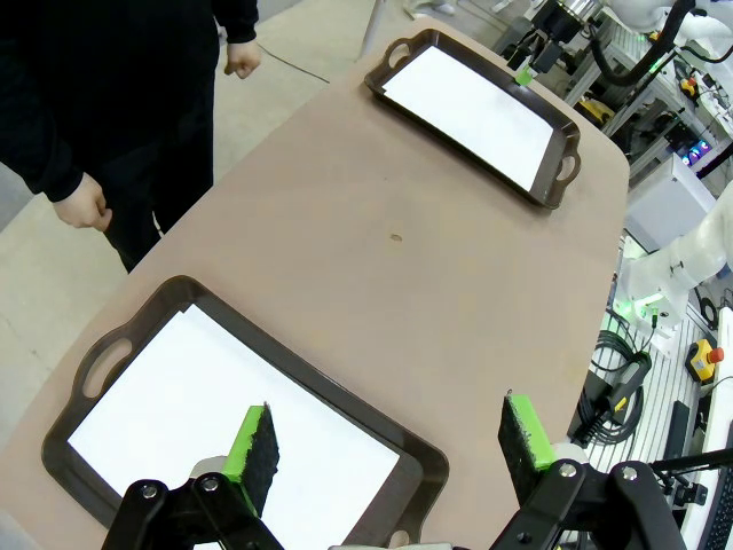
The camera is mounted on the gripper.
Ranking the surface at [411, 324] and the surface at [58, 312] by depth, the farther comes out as the surface at [58, 312].
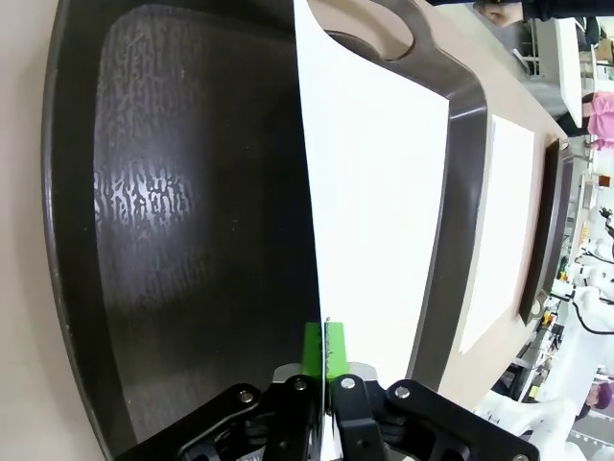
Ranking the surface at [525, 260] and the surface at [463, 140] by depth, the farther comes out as the surface at [525, 260].
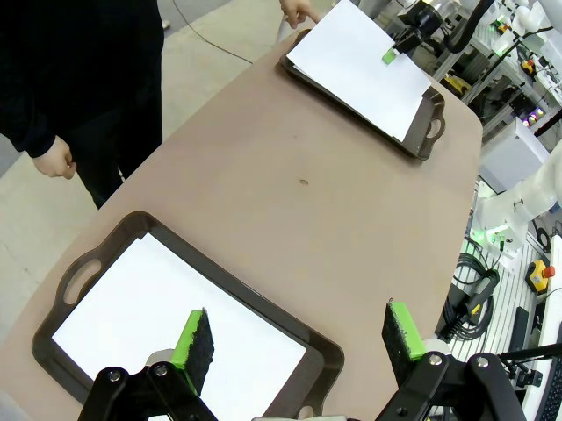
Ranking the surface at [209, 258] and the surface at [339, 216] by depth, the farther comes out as the surface at [339, 216].
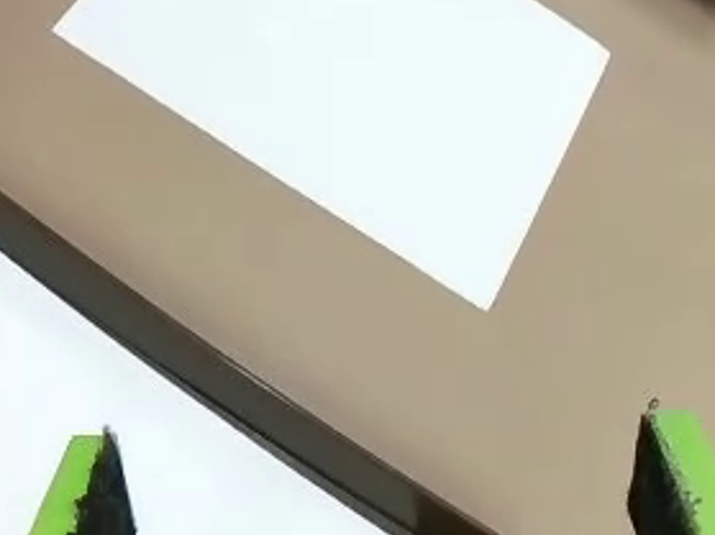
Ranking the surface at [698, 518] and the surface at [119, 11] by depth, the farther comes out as the surface at [119, 11].
